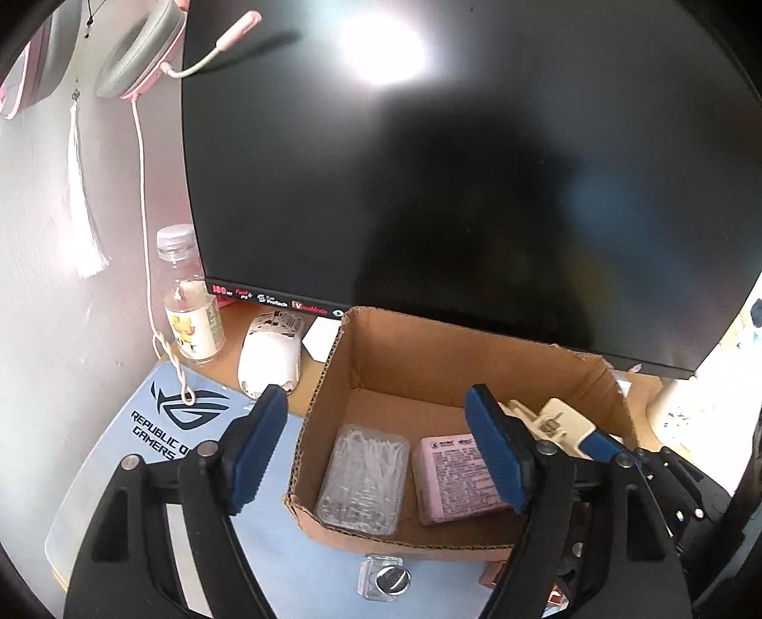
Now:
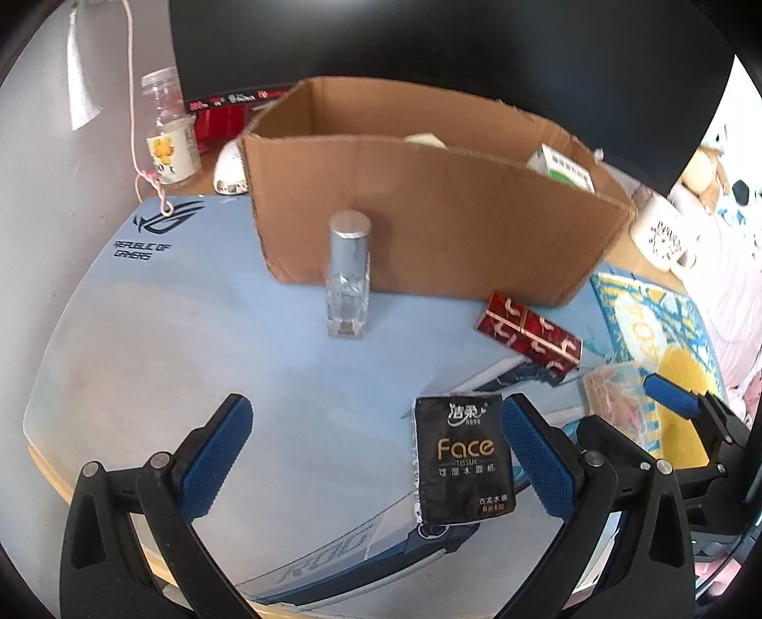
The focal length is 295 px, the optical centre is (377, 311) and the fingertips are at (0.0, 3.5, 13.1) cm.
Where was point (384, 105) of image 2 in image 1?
[431, 348]
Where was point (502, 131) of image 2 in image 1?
[547, 375]
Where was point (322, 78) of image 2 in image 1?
[368, 310]
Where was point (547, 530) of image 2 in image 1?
out of view
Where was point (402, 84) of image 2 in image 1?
[453, 327]
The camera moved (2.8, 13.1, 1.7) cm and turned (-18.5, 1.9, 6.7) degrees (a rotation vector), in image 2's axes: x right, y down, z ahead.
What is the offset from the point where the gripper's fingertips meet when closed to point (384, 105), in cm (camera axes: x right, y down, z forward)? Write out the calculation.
Same point in image 1: (431, 348)
Lens distortion: too large to triangulate
Depth by eye ~ 21.2 cm
Right of the camera ~ 0.6 cm
Down from the camera ~ -18.1 cm
Offset = (right, down, depth) - fingertips = (0.6, -18.1, 21.2) - (0.0, 3.5, 13.1) = (0.6, -21.6, 8.1) cm
Is that point where the fingertips would close? no
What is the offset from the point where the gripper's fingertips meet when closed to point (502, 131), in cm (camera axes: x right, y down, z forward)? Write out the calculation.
Same point in image 1: (547, 375)
Lens distortion: too large to triangulate
Depth by eye ~ 22.1 cm
Right of the camera ~ 11.8 cm
Down from the camera ~ -17.0 cm
Offset = (right, down, depth) - fingertips = (11.8, -17.0, 22.1) - (0.0, 3.5, 13.1) = (11.8, -20.5, 9.0) cm
Is that point where the fingertips would close? no
